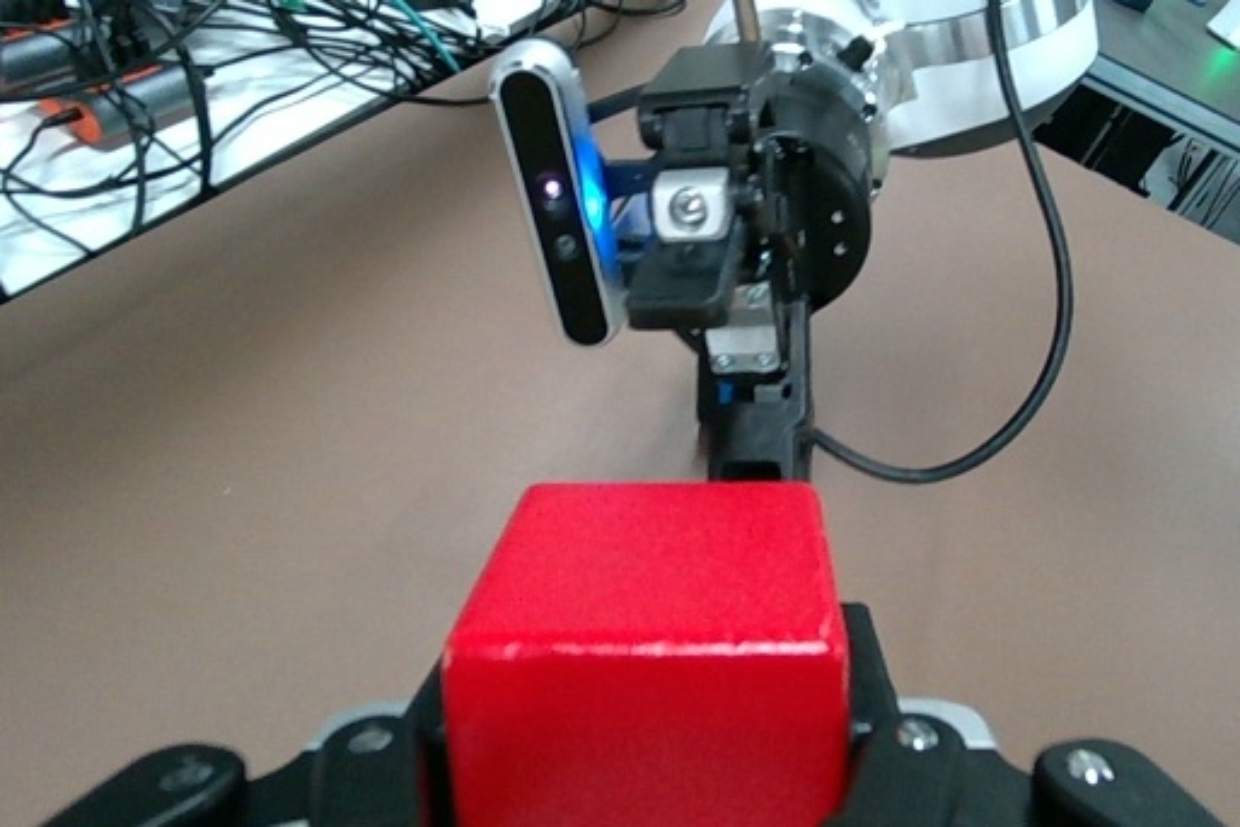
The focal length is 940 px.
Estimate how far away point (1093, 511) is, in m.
0.732
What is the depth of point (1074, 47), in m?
0.419
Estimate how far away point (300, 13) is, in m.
0.855
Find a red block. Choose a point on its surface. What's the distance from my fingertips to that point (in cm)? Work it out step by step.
Where the fingertips would meet: pixel (666, 652), depth ≈ 16.4 cm
Red block: pixel (646, 656), depth ≈ 10.8 cm
Forward = object depth - fingertip depth = 10.8 - 16.4 = -5.6 cm
Right of the fingertips ≈ 0.1 cm
Down from the fingertips ≈ -2.1 cm
Total distance = sqrt(forward^2 + right^2 + down^2) = sqrt((-5.6)^2 + 0.1^2 + (-2.1)^2) = 6.0 cm
